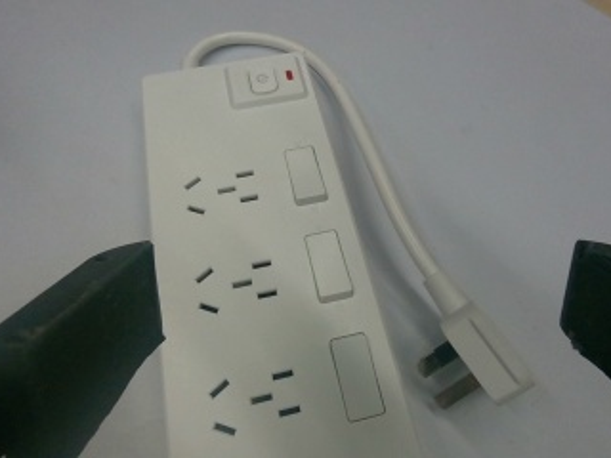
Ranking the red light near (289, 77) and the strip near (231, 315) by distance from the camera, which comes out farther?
The red light.
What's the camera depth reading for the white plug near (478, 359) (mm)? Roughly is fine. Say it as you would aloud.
One hundred forty-six millimetres.
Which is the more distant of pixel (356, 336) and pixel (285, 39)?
Pixel (285, 39).
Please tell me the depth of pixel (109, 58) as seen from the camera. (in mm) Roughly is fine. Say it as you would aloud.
Two hundred fifty-one millimetres.
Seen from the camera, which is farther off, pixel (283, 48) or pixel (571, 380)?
Pixel (283, 48).
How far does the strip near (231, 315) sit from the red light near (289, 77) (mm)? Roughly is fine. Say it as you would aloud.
One hundred twenty-two millimetres.
